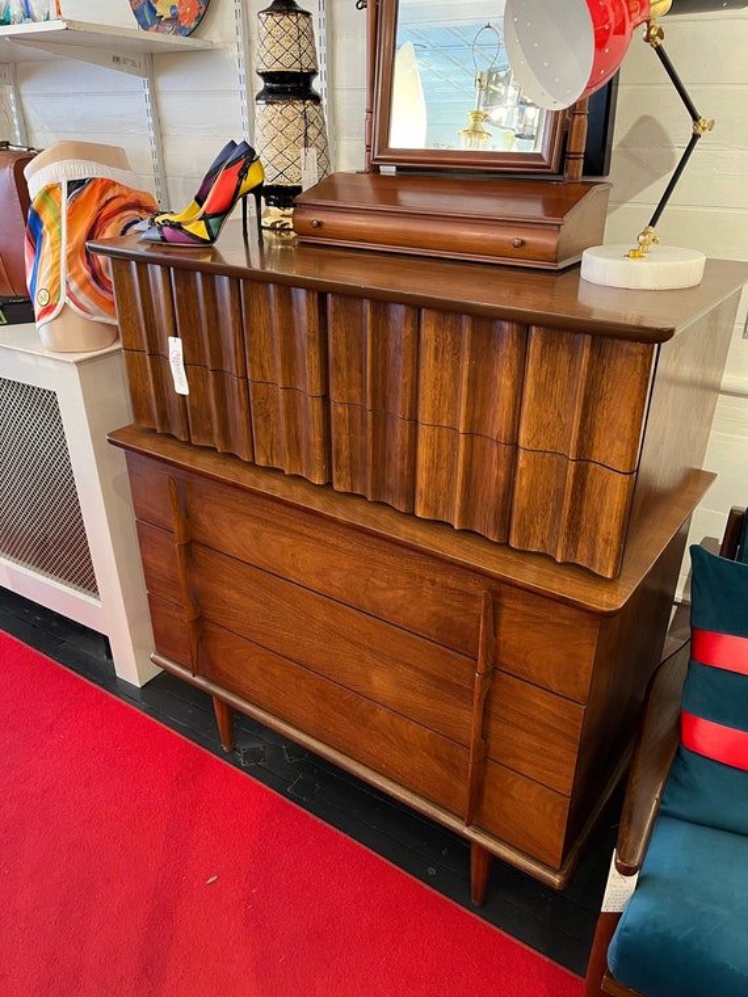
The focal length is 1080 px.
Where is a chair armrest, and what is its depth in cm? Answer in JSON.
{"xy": [650, 760], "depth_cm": 156.3}
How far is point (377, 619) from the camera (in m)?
1.651
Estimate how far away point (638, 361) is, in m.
1.287
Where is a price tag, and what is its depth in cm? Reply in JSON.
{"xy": [617, 888], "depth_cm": 142.3}
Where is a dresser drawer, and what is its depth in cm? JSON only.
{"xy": [377, 577], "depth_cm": 161.8}
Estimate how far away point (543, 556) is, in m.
1.460
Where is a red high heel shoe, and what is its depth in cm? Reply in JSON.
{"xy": [217, 203], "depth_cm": 169.2}
